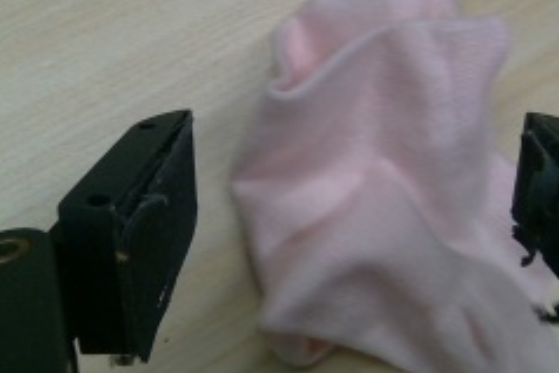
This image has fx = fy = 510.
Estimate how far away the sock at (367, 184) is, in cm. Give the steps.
True span ≈ 7.1 cm
Edges: (241, 206), (505, 160)
Apparent span = √((505 - 241)² + (206 - 160)²) = 268 px
Distance from the camera = focal length × true span / apparent span = 510 × 7.1 / 268 = 13.5 cm
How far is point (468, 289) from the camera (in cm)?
11.4
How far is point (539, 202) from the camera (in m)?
0.089
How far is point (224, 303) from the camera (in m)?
0.124
